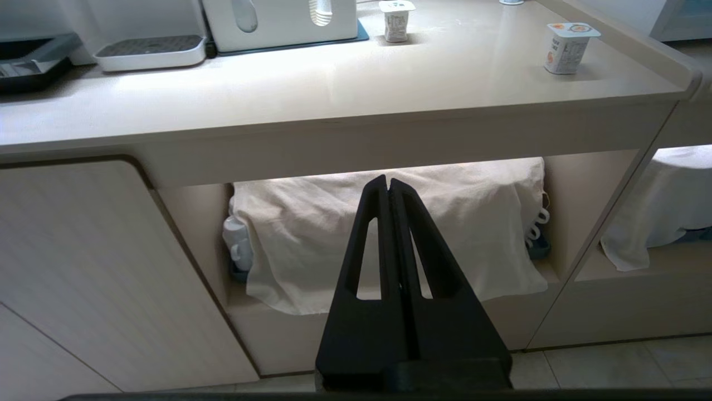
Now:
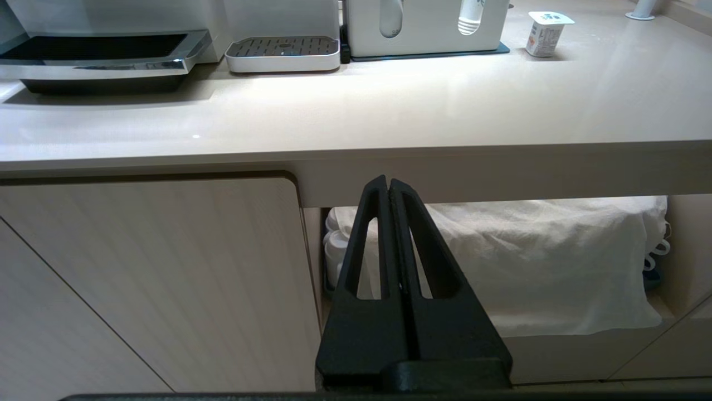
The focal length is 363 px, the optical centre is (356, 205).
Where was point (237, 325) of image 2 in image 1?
[138, 307]
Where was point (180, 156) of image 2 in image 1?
[21, 145]
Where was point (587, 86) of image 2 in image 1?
[419, 66]
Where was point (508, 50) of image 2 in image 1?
[368, 37]
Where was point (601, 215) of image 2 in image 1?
[478, 187]
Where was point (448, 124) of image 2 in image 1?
[272, 105]
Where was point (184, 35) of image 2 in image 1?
[49, 39]
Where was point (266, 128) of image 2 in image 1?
[109, 118]
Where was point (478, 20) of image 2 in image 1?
[330, 11]
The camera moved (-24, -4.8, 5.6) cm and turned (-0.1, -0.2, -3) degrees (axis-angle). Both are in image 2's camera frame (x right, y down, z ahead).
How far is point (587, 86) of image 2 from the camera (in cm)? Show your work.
Match in image 1: (419, 66)
Lens distortion: small
With the camera's turn undone = (419, 66) rotated by (0.1, 0.2, 3) degrees = (428, 69)
Disparity in x = 428 - 587 = -159 px
Pixels from centre = 428 - 356 = 72 px
Depth = (focal length * move right - pixels from centre * move ahead) / disparity = (363 * (-24) - 72 * 5.6) / (-159) = (-8712 - 403.2) / (-159) = -9115.2 / (-159) = 57.3 cm
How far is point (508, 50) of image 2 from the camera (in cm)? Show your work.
Match in image 1: (368, 37)
Lens distortion: small
With the camera's turn undone = (368, 37) rotated by (0.1, 0.2, 3) degrees = (378, 37)
Disparity in x = 378 - 508 = -130 px
Pixels from centre = 378 - 356 = 22 px
Depth = (focal length * move right - pixels from centre * move ahead) / disparity = (363 * (-24) - 22 * 5.6) / (-130) = (-8712 - 123.2) / (-130) = -8835.2 / (-130) = 68.0 cm
